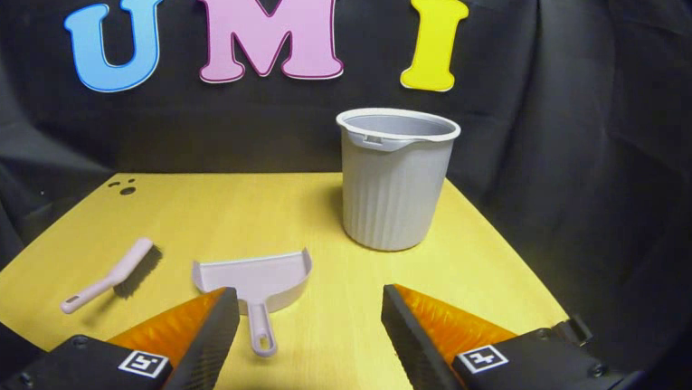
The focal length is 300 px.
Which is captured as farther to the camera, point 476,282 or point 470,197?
point 470,197

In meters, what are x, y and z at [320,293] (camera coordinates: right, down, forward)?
(-0.032, 0.160, 0.392)

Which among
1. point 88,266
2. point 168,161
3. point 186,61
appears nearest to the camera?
point 88,266

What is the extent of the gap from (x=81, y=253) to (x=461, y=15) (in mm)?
974

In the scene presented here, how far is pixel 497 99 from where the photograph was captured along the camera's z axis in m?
0.640

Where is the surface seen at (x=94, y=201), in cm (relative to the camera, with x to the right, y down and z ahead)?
(-60.5, 3.7, 51.0)

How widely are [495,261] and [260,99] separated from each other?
603 millimetres

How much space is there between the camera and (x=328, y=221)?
0.556 metres

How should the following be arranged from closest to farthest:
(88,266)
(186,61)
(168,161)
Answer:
(88,266) → (186,61) → (168,161)

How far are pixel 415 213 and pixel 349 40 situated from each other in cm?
41.8

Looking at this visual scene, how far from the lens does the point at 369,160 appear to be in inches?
15.94

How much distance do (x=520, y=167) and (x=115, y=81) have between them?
106.2 centimetres

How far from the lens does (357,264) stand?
45.4cm

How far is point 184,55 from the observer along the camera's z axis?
1.589ft

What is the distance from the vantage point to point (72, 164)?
1.863 feet

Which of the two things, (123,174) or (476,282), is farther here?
(123,174)

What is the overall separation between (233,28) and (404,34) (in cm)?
36.8

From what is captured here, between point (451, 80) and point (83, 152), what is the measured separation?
1025 mm

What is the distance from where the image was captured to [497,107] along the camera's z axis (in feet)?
2.141

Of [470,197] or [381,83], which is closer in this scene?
[381,83]

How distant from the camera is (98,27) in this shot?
1.209 feet

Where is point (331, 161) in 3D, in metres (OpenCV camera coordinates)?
(-0.035, -0.094, 0.714)

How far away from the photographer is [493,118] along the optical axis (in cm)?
67.0
